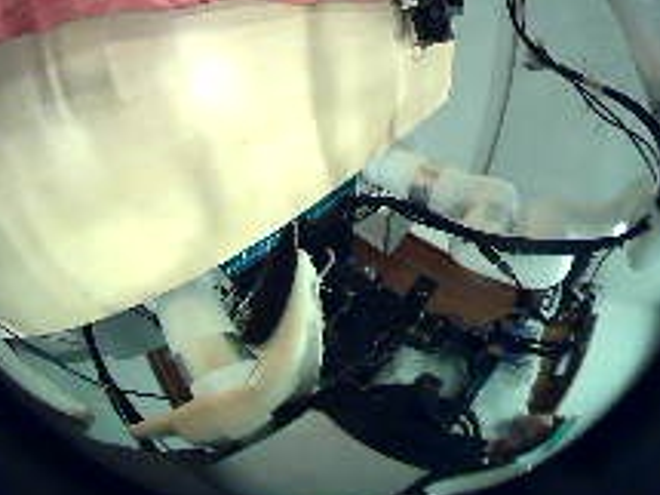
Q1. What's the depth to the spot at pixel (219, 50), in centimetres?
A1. around 13.3 cm

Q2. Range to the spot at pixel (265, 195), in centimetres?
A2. around 29.2 cm

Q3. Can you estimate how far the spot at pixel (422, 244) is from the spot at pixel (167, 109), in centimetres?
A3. around 176.6 cm

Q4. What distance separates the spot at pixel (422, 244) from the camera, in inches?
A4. around 67.9 in

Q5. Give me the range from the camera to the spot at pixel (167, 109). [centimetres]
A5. around 14.5 cm

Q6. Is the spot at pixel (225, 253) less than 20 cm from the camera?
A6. no

